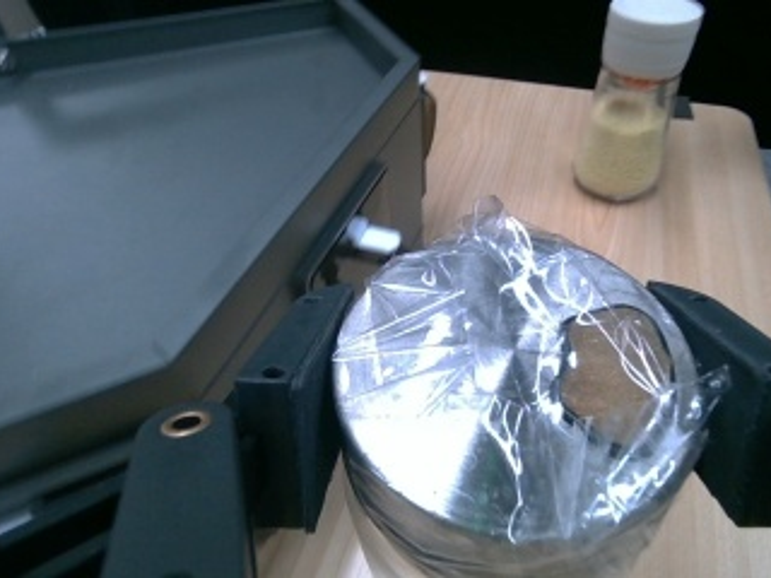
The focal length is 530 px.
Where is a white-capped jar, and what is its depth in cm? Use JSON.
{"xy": [651, 25], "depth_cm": 43.0}
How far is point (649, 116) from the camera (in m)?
0.483
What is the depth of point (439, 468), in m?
0.071
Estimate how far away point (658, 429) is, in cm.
7.4
